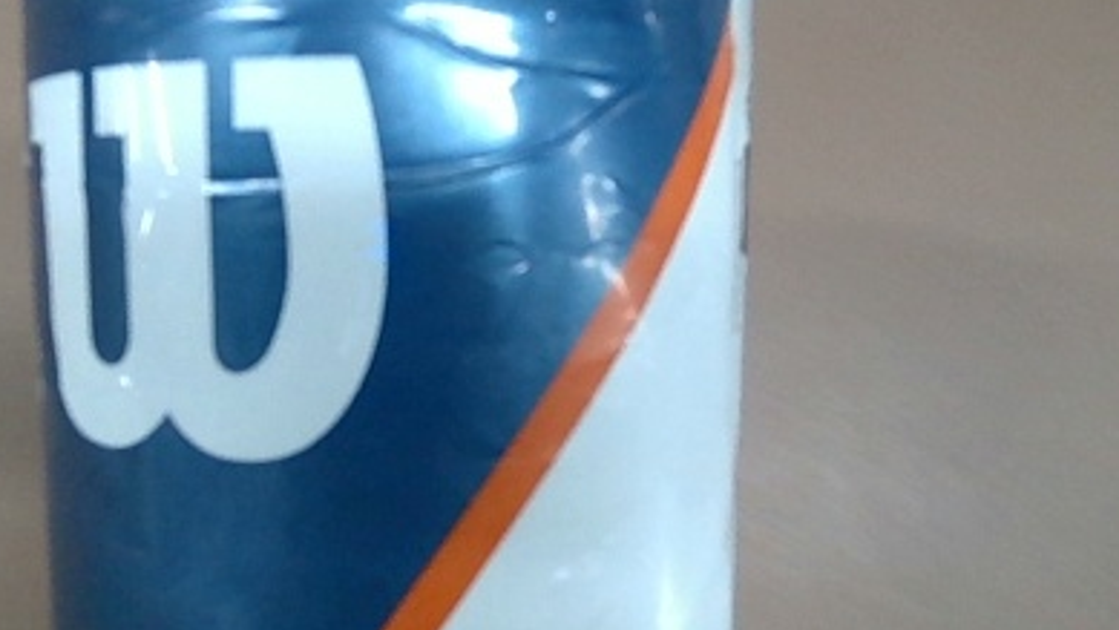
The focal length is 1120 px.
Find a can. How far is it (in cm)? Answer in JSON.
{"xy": [389, 21], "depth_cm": 8.5}
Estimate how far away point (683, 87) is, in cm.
9.3
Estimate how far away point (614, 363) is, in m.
0.091
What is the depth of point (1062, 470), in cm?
28.4
